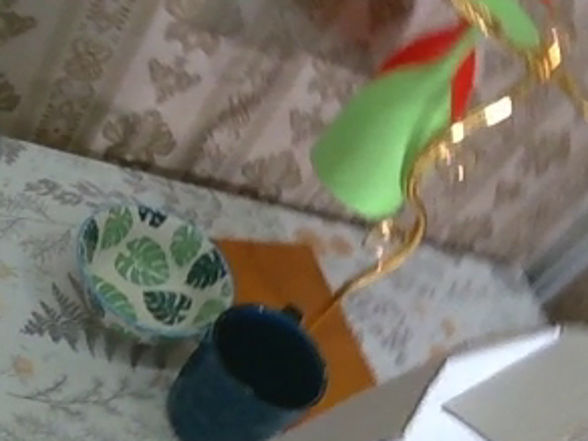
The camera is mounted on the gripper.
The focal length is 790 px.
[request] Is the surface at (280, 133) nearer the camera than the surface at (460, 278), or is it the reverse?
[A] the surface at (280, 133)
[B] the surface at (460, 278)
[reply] A
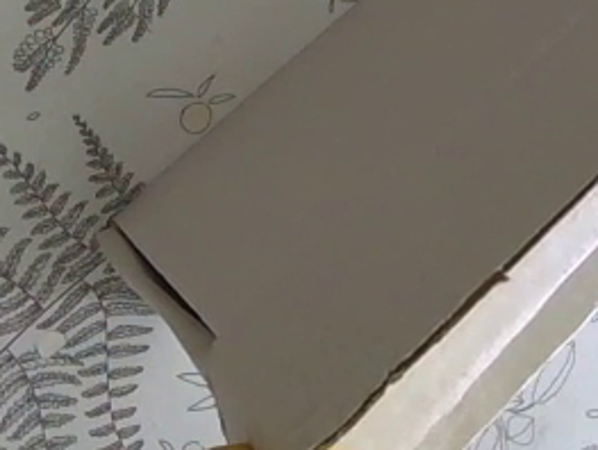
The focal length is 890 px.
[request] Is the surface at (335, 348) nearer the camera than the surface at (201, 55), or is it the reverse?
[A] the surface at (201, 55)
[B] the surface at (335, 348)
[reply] B
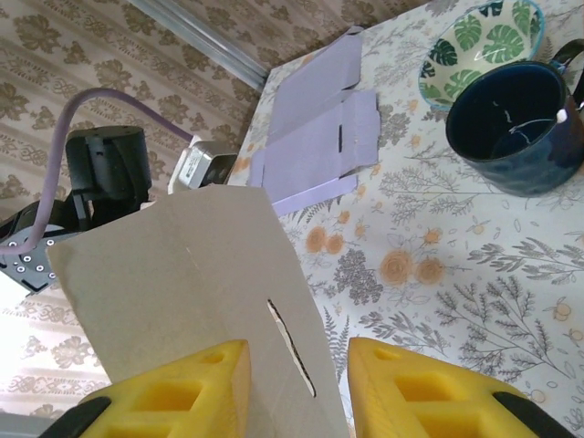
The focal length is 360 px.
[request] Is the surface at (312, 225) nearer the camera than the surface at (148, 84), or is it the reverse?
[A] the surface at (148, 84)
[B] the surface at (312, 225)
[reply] B
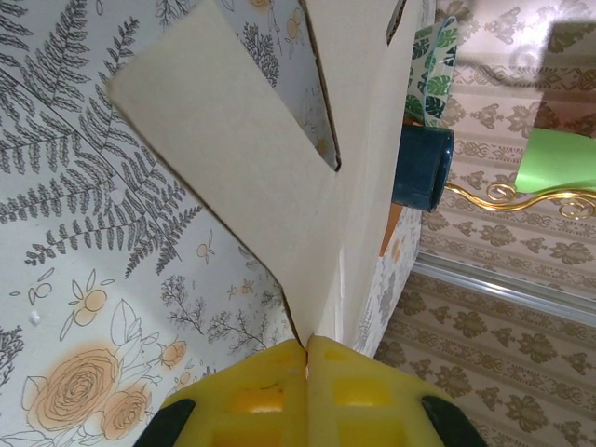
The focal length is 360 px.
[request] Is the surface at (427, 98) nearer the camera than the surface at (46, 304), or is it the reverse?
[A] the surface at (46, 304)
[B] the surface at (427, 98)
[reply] A
